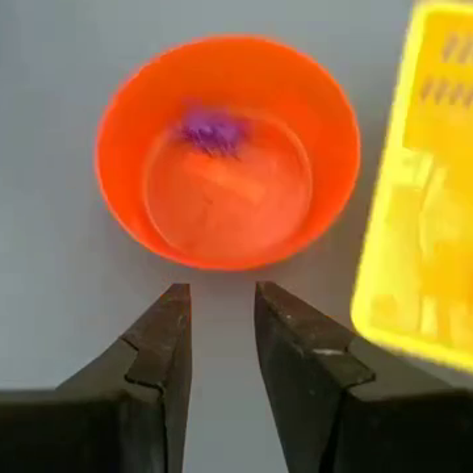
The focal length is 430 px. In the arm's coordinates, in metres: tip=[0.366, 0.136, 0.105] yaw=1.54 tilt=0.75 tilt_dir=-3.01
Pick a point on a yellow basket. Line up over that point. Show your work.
Yellow basket: at (392, 315)
Spot straight below the gripper: (232, 355)
Gap right in the image ≈ 0.075 m
Gap up in the image ≈ 0.016 m
Image right, in the arm's axes = (cos(yaw), sin(yaw)) = (cos(1.54), sin(1.54)) = (0.031, 1.000)
Image up, in the arm's axes = (-sin(yaw), cos(yaw)) = (-1.000, 0.031)
Move = gap right * image right + gap up * image up = 0.075 * (0.031, 1.000) + 0.016 * (-1.000, 0.031) = (-0.014, 0.075) m
Goal = tip + move = (0.366, 0.136) + (-0.014, 0.075) = (0.352, 0.211) m
Length of the move = sqrt((-0.014)^2 + 0.075^2) = 0.076 m
Lined up before the move (within 0.02 m)? 0.076 >= 0.02, so no
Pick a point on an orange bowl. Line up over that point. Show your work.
Orange bowl: at (122, 197)
Spot straight below the gripper: (232, 355)
Gap right in the image ≈ -0.049 m
Gap up in the image ≈ 0.072 m
Image right, in the arm's axes = (cos(yaw), sin(yaw)) = (cos(1.54), sin(1.54)) = (0.031, 1.000)
Image up, in the arm's axes = (-sin(yaw), cos(yaw)) = (-1.000, 0.031)
Move = gap right * image right + gap up * image up = -0.049 * (0.031, 1.000) + 0.072 * (-1.000, 0.031) = (-0.074, -0.047) m
Goal = tip + move = (0.366, 0.136) + (-0.074, -0.047) = (0.292, 0.089) m
Length of the move = sqrt((-0.074)^2 + (-0.047)^2) = 0.088 m
Lined up before the move (within 0.02 m)? 0.088 >= 0.02, so no
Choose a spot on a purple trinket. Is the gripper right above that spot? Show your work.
Purple trinket: at (212, 129)
Spot straight below the gripper: (232, 355)
Gap right in the image ≈ -0.006 m
Gap up in the image ≈ 0.120 m
Image right, in the arm's axes = (cos(yaw), sin(yaw)) = (cos(1.54), sin(1.54)) = (0.031, 1.000)
Image up, in the arm's axes = (-sin(yaw), cos(yaw)) = (-1.000, 0.031)
Move = gap right * image right + gap up * image up = -0.006 * (0.031, 1.000) + 0.120 * (-1.000, 0.031) = (-0.120, -0.002) m
Goal = tip + move = (0.366, 0.136) + (-0.120, -0.002) = (0.246, 0.134) m
Length of the move = sqrt((-0.120)^2 + (-0.002)^2) = 0.120 m
Lined up (within 0.02 m)? 0.120 >= 0.02, so no
